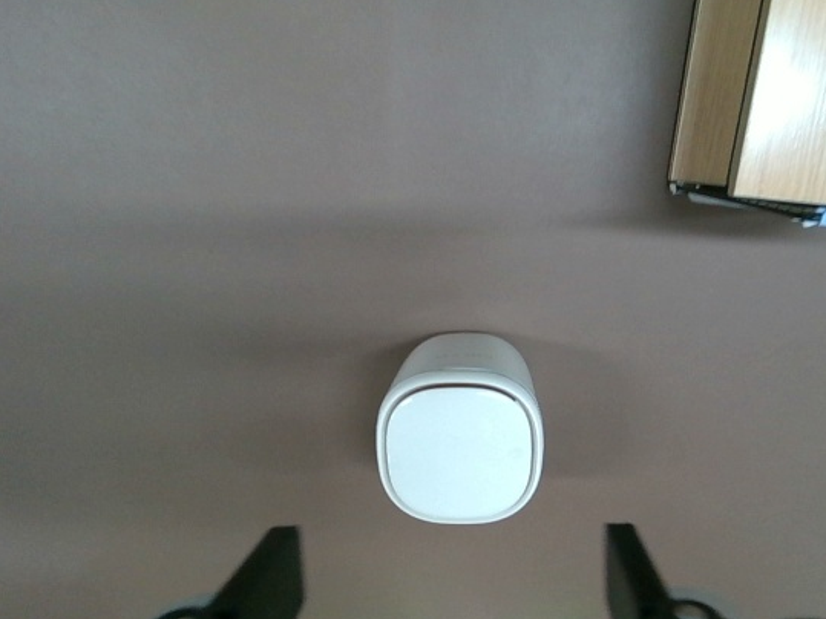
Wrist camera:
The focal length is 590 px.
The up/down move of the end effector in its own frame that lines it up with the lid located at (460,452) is 4 inches down.
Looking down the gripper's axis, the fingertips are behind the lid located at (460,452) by 12 inches.
